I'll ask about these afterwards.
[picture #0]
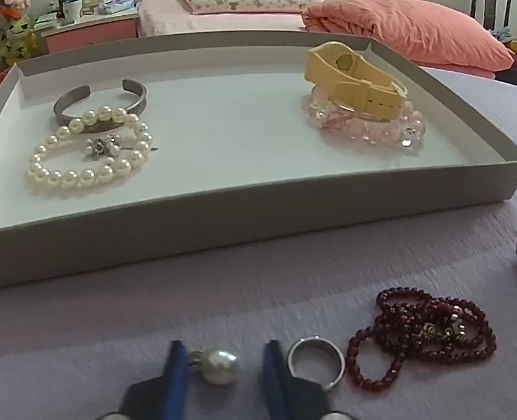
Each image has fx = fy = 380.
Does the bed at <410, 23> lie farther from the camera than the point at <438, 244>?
yes

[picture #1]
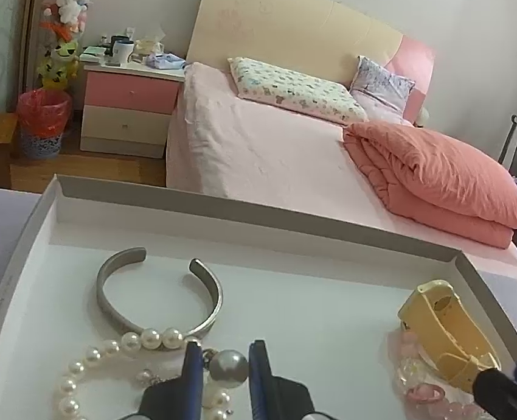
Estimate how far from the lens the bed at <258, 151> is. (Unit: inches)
46.6 inches

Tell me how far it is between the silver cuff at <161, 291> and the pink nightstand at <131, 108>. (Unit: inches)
64.9 inches

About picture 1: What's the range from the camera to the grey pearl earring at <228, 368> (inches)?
4.6 inches

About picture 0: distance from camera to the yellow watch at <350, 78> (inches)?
9.2 inches

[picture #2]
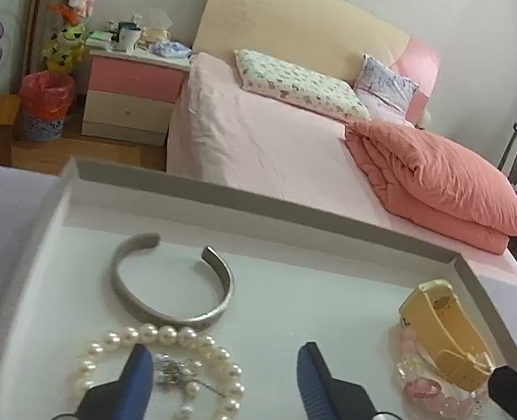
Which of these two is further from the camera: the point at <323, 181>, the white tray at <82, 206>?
the point at <323, 181>

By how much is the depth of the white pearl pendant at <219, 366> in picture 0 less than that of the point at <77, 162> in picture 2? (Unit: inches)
3.5 inches

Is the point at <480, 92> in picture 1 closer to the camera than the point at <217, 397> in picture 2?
no

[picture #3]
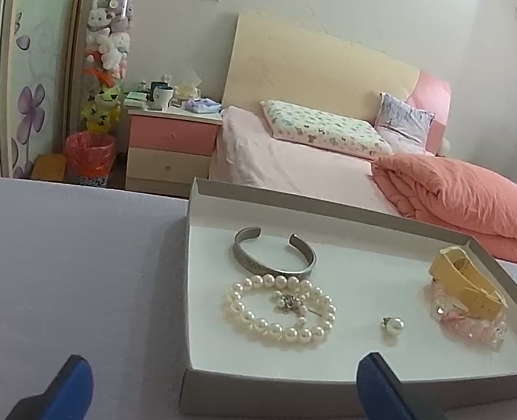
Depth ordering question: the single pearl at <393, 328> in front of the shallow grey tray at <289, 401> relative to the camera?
no

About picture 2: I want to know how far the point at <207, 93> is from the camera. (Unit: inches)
55.9 inches

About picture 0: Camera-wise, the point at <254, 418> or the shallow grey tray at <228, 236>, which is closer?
the point at <254, 418>

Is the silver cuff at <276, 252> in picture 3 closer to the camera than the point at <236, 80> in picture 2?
yes

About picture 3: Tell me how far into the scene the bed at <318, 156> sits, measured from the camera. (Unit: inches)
66.1 inches

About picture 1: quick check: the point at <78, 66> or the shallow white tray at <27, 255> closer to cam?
the shallow white tray at <27, 255>

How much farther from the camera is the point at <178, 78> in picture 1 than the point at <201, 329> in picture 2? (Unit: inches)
57.2 inches

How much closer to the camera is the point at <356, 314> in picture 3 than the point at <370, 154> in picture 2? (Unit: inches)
44.2 inches

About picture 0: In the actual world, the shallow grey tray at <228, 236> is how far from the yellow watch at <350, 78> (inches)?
5.7 inches

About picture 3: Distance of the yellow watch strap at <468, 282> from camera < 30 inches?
yes

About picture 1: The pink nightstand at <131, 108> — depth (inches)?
65.3 inches

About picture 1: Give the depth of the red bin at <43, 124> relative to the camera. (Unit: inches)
57.0 inches

